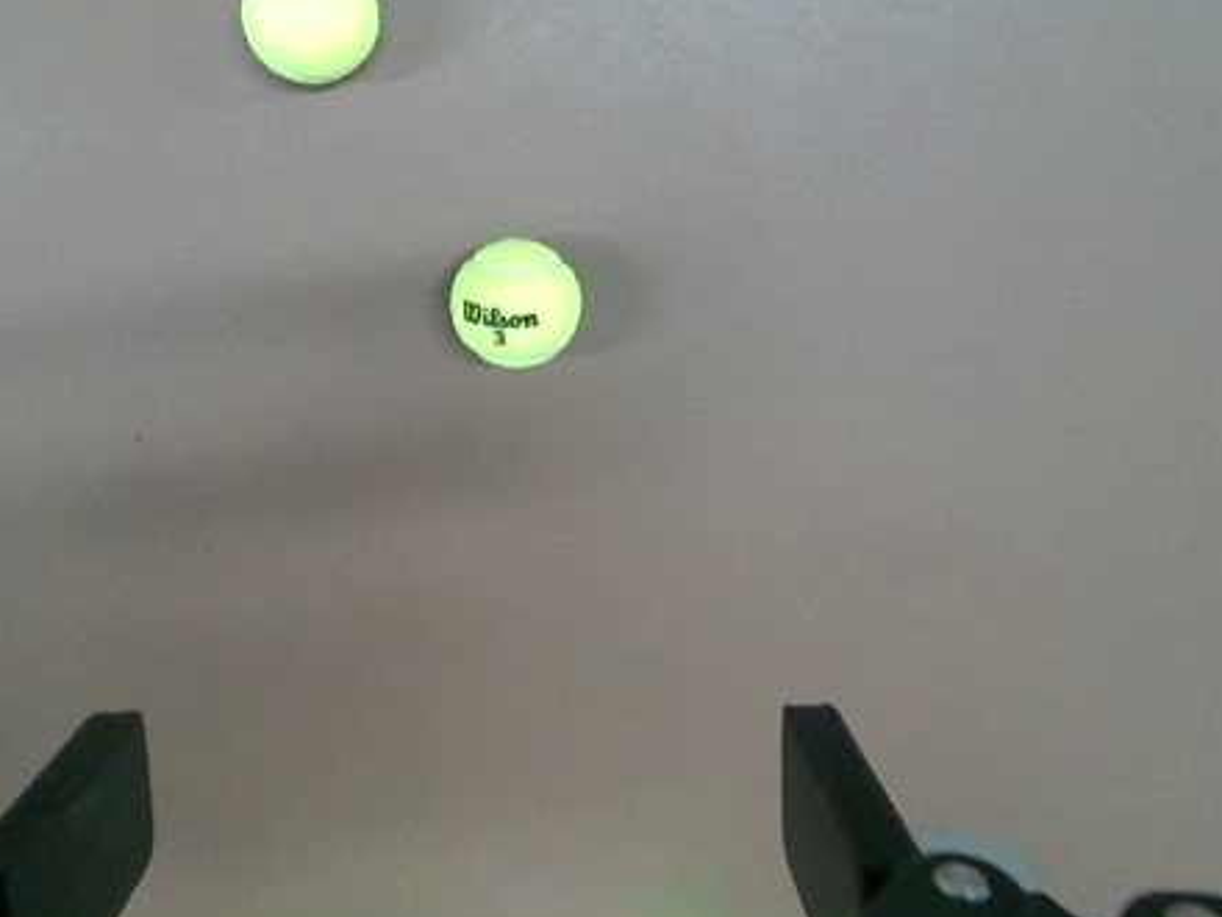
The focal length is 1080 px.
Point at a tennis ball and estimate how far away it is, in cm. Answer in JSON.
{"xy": [312, 18], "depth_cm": 51.7}
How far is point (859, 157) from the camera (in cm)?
58.9
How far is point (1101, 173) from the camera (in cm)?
58.9
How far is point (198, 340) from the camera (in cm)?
61.5
